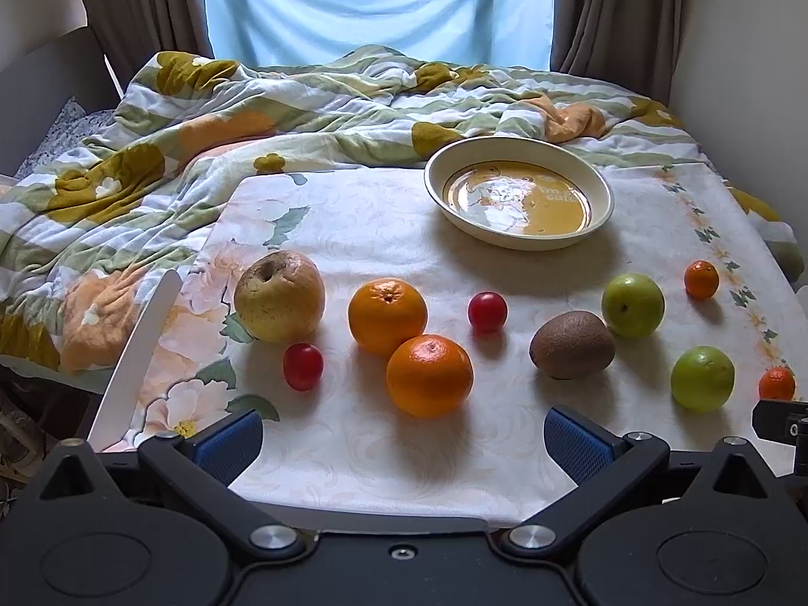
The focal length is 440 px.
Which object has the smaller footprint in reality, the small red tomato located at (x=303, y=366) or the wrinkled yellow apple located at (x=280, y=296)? small red tomato
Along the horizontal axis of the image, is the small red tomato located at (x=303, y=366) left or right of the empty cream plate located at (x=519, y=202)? left
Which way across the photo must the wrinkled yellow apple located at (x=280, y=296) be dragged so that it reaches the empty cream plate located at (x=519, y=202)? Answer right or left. right
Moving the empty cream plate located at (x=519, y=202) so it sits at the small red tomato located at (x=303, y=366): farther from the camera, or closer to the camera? closer
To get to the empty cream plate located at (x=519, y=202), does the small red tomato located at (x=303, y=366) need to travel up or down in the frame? up
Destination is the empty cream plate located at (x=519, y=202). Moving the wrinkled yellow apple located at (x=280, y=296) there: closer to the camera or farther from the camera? farther
